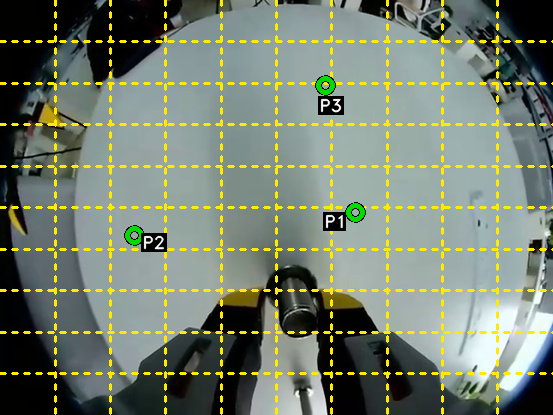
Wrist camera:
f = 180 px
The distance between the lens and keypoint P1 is fourteen centimetres.
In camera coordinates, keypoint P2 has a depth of fourteen centimetres.
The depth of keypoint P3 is sixteen centimetres.
